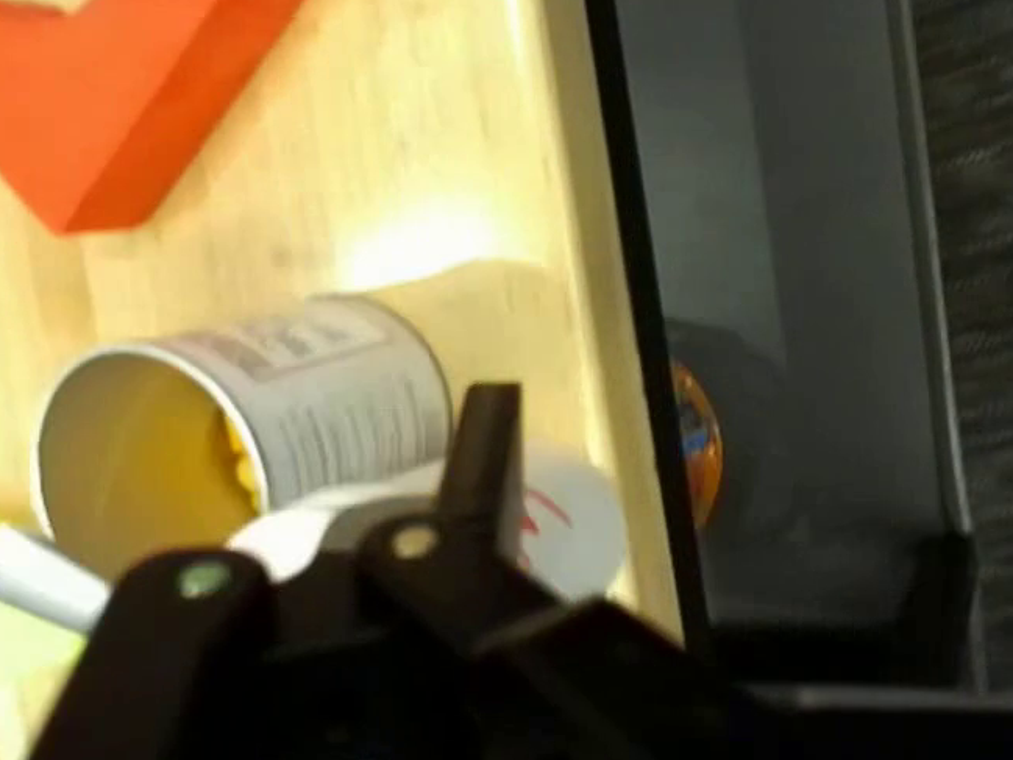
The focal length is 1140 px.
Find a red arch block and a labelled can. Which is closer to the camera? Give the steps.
Red arch block: pixel (85, 91), depth ~ 33.3 cm
Labelled can: pixel (312, 387), depth ~ 29.8 cm
Comparison: 29.8 < 33.3
Closer to the camera: labelled can
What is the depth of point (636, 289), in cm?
36.1
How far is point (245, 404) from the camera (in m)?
0.275
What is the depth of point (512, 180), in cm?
33.1
